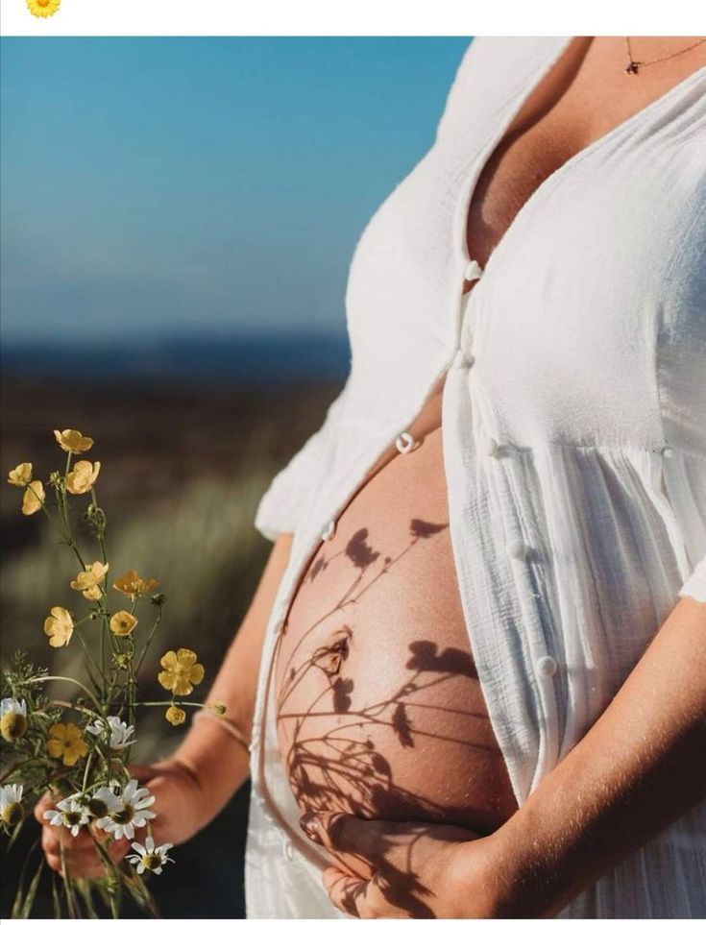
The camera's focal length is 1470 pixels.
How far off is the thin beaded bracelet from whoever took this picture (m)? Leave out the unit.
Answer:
1.28
